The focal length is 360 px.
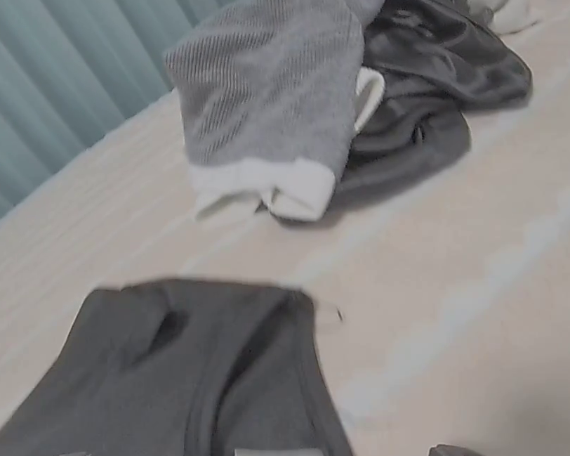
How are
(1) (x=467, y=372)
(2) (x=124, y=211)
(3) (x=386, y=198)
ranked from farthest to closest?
(2) (x=124, y=211)
(3) (x=386, y=198)
(1) (x=467, y=372)

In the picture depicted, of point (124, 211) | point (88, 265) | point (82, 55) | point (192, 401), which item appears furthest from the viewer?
point (82, 55)

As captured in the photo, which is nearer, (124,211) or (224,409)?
(224,409)

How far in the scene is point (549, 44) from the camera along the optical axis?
293 millimetres

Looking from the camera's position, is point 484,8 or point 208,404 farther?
point 484,8

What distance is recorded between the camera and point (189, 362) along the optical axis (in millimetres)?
155

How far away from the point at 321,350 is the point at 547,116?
214mm

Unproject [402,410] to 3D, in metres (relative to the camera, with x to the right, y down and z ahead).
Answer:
(0.043, 0.064, 0.118)

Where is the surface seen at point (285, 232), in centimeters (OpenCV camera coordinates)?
(0.0, 0.3, 23.0)

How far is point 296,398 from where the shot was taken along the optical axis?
12.9cm

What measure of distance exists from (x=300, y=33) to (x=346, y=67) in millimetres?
56

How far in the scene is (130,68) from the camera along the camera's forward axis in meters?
1.256

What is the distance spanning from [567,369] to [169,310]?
0.586 ft

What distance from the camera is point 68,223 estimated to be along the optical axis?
0.477 meters

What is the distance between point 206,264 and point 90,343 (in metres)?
0.090

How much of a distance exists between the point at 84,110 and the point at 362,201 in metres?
1.363

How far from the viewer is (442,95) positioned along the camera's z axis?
24.2 cm

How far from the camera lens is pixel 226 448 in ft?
0.398

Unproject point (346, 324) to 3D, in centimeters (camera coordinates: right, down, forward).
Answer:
(2.8, 4.2, 15.7)

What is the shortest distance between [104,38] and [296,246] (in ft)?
4.468

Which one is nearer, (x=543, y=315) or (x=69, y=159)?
(x=543, y=315)

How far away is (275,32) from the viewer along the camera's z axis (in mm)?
276

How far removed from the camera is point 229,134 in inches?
11.07
